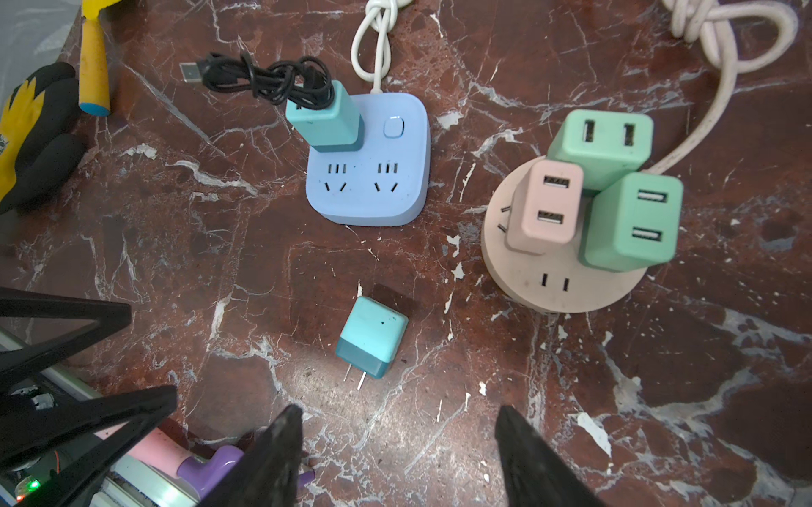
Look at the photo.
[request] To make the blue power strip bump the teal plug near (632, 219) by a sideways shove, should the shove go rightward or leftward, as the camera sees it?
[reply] Rightward.
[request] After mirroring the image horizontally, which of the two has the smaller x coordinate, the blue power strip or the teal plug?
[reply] The teal plug.
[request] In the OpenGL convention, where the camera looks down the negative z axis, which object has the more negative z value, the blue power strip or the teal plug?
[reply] The blue power strip.
